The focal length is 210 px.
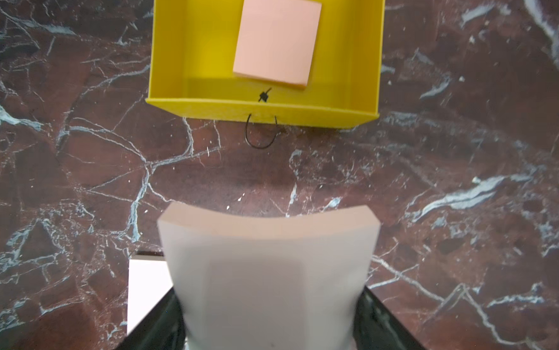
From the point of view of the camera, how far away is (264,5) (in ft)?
0.686

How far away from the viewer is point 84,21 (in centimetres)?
22.1

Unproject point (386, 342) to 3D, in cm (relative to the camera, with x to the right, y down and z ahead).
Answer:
(3.3, 4.9, 7.1)

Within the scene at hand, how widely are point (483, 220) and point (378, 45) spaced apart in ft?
0.682

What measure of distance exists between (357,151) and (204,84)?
0.586 feet

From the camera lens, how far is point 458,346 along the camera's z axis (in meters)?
0.243

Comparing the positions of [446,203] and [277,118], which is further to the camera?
[446,203]

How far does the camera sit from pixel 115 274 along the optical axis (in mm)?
230

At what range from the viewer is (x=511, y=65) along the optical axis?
0.238 metres

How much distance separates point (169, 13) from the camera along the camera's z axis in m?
0.183

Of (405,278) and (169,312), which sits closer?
(169,312)

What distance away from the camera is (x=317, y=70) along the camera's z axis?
22.9cm

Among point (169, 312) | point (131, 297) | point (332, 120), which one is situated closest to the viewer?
point (169, 312)

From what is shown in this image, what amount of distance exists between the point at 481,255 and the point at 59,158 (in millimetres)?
471

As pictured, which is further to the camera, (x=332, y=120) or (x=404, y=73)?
(x=404, y=73)

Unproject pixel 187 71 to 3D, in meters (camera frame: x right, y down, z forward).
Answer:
(-0.100, -0.104, 0.222)

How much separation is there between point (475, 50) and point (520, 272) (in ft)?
0.731

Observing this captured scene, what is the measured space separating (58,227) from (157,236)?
4.49 inches

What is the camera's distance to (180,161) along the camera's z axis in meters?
0.229

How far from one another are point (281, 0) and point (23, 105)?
0.306m

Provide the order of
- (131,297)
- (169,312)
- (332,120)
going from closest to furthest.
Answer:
(169,312), (332,120), (131,297)

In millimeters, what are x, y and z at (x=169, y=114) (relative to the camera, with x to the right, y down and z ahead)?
(-122, -63, 228)

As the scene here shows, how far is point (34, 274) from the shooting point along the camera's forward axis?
8.96 inches
